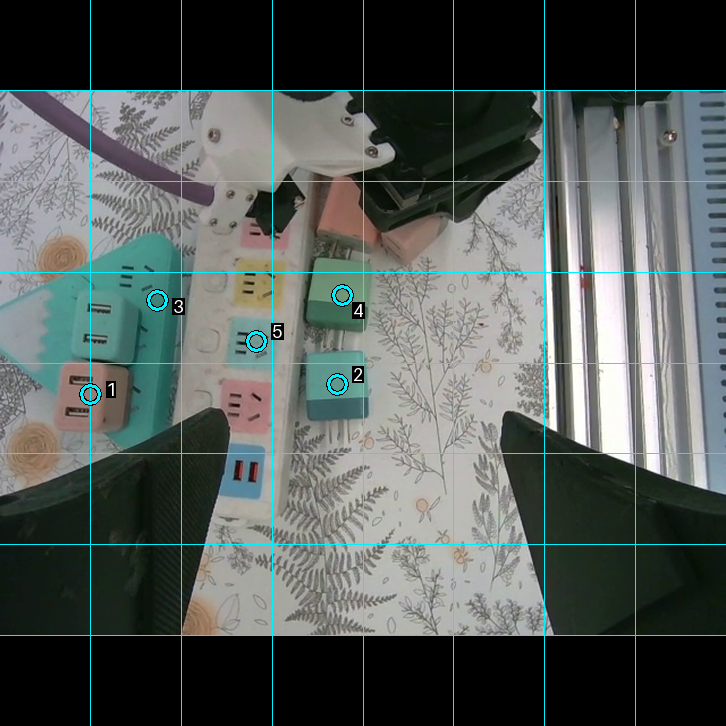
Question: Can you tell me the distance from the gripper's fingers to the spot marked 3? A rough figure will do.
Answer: About 219 millimeters.

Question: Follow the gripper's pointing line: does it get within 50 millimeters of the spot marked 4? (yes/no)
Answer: no

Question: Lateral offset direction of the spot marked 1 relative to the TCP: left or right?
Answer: That's left.

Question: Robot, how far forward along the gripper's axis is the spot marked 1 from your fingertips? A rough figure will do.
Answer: 64 millimeters along the approach axis.

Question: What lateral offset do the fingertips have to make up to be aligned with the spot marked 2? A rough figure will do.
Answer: Maybe 17 millimeters to the left.

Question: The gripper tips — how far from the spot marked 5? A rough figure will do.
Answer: I'd put it at 169 millimeters.

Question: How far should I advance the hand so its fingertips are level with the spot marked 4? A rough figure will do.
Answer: Approximately 148 millimeters.

